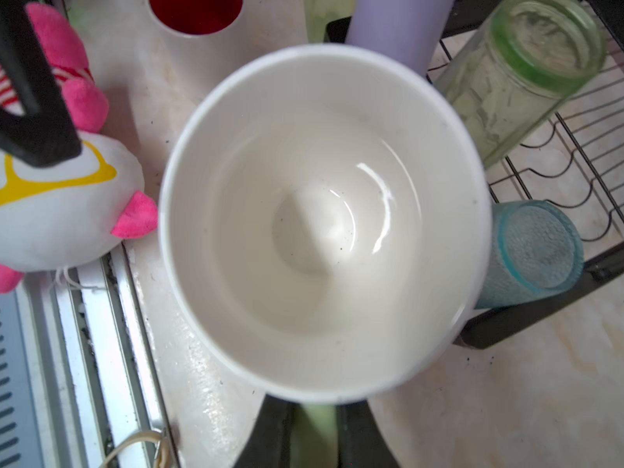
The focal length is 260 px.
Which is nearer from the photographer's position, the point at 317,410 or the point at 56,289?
the point at 317,410

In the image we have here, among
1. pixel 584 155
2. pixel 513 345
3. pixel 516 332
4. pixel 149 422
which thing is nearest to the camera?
pixel 516 332

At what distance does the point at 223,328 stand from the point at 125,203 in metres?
0.195

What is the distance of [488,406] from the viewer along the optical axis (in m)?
0.246

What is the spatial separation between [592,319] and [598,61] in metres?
0.264

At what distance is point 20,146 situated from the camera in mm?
76

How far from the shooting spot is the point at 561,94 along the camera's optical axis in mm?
135

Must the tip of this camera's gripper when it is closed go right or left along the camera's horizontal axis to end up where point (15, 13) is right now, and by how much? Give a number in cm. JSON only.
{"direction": "left", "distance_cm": 9.5}

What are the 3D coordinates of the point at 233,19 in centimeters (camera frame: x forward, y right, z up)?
(23.5, -7.1, 18.3)

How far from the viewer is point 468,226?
0.067 meters

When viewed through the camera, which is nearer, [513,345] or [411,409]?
[411,409]

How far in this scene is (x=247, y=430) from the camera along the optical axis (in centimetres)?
22.6

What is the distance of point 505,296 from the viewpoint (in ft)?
0.540

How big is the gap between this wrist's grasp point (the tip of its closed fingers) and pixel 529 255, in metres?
0.144

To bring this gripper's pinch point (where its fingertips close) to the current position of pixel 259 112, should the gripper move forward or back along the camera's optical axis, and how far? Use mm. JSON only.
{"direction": "back", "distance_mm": 21}

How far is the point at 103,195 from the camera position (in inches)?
7.66

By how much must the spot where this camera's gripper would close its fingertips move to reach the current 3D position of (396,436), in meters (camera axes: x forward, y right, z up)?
(0.139, 0.075, -0.119)

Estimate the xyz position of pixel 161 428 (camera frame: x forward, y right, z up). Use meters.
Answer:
(0.219, -0.124, -0.150)

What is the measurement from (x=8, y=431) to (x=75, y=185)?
0.636ft

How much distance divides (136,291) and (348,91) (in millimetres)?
256

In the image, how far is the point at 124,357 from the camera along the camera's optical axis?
229mm

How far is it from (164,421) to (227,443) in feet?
0.181

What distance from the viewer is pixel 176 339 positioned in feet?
0.775

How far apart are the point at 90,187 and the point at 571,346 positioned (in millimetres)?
450

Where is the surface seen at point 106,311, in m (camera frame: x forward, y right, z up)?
(0.236, -0.183, -0.065)

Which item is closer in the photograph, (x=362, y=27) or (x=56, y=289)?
(x=362, y=27)

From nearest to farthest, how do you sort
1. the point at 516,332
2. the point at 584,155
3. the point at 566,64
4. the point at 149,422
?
the point at 566,64, the point at 516,332, the point at 149,422, the point at 584,155
